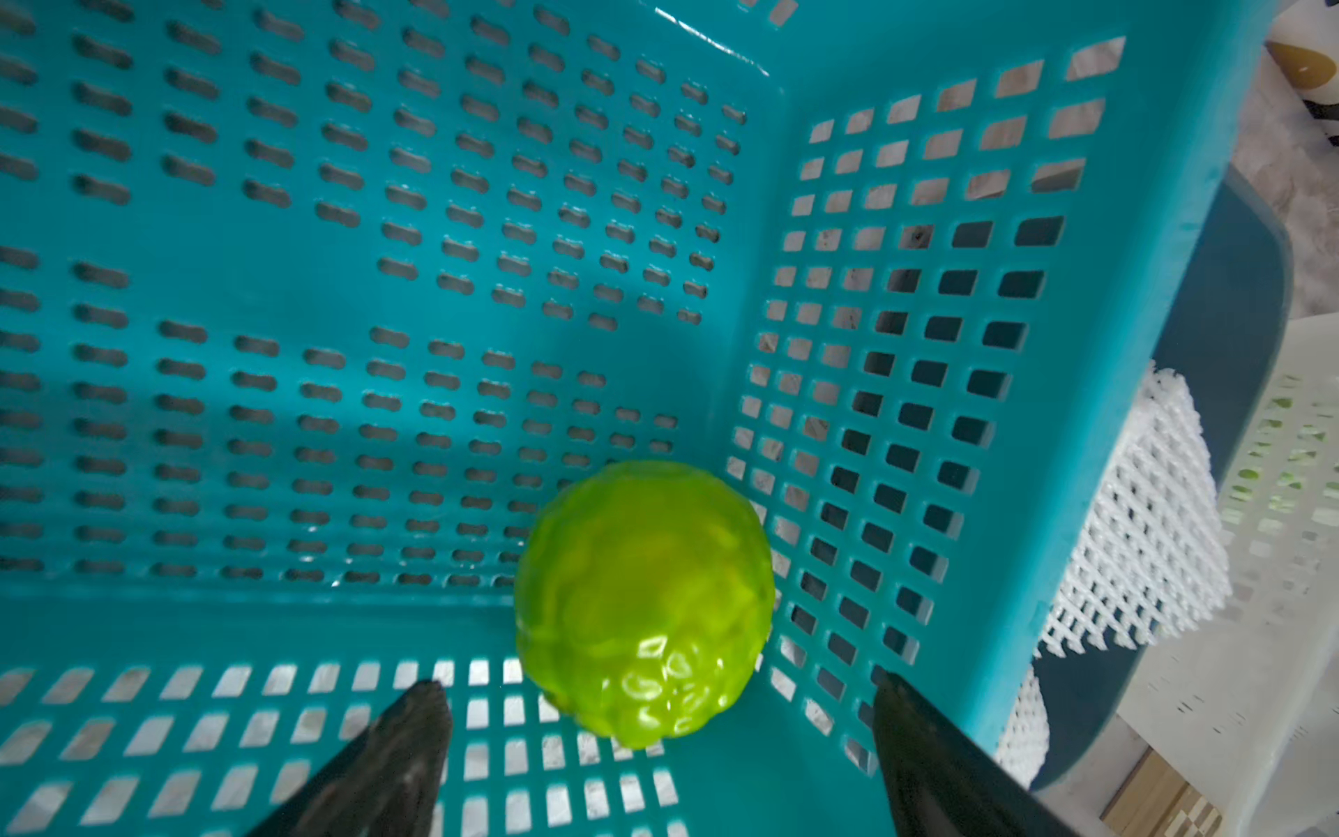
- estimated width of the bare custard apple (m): 0.07
